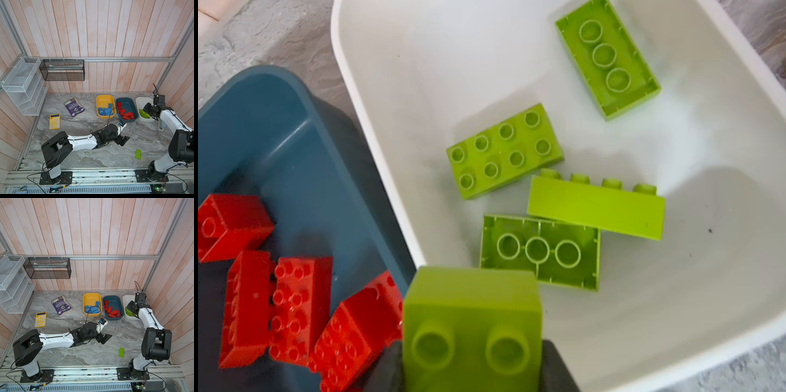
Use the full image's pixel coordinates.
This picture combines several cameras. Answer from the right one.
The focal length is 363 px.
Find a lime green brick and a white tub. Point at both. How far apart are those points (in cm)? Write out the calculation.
Lime green brick: pixel (471, 314), depth ~ 7.6 cm
White tub: pixel (426, 3), depth ~ 25.3 cm
Difference in the image plane ~ 13.3 cm
Depth difference = 25.3 - 7.6 = 17.7 cm
Straight-line distance = sqrt(difference in the image plane**2 + depth difference**2) = sqrt(13.3**2 + 17.7**2) = 22.1 cm
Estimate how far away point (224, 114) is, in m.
0.25
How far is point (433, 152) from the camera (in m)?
0.24
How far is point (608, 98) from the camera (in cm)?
20.5
